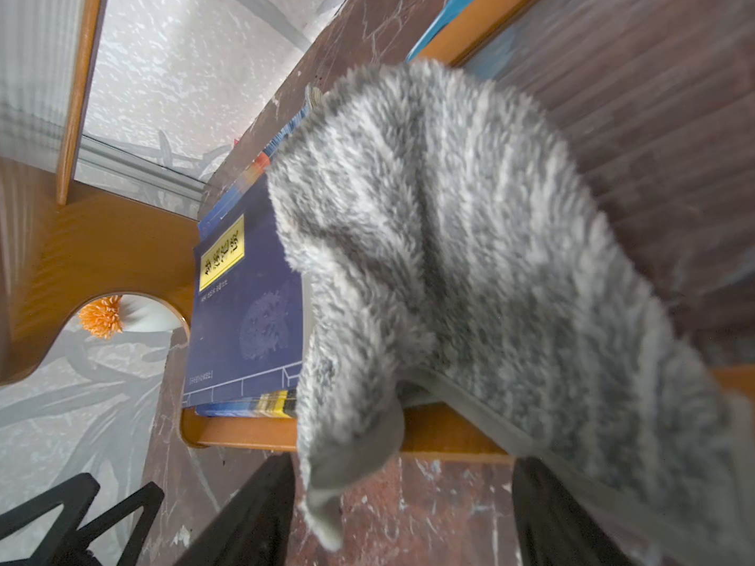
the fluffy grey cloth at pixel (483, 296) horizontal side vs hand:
right
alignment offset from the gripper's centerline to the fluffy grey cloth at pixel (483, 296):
right 2.4cm and up 3.3cm
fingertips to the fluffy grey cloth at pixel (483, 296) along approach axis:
3.0cm
